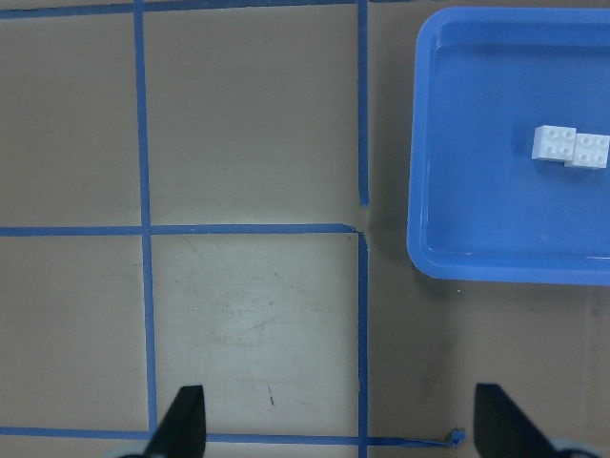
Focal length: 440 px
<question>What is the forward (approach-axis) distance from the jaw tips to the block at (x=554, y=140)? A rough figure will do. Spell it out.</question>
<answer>thirty centimetres</answer>
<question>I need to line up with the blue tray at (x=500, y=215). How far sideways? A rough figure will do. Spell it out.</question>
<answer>right by nineteen centimetres</answer>
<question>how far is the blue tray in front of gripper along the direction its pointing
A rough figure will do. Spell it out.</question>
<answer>thirty-two centimetres</answer>
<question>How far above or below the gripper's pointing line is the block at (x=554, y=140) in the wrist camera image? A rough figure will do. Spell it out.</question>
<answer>up by eleven centimetres</answer>
